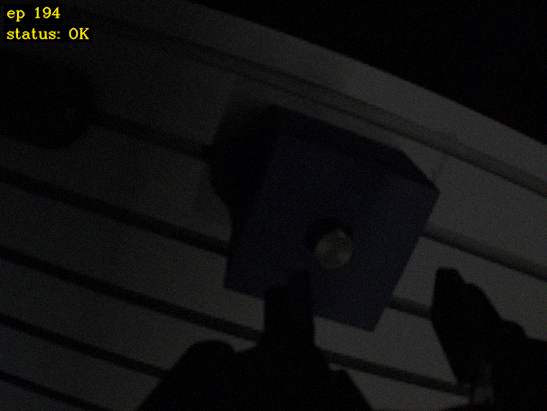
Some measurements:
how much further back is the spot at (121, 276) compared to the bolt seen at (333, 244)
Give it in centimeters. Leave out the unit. 8.9
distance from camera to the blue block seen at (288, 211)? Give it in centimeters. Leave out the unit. 23.3
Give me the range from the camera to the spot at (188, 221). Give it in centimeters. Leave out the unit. 30.9
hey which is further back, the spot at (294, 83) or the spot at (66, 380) spot at (66, 380)
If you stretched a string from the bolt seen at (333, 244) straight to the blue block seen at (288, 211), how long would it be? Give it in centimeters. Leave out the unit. 2.3
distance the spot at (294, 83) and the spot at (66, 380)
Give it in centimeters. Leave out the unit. 24.6
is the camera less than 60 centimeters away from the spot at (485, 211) Yes.
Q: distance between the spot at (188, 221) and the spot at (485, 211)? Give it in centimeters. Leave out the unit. 17.3
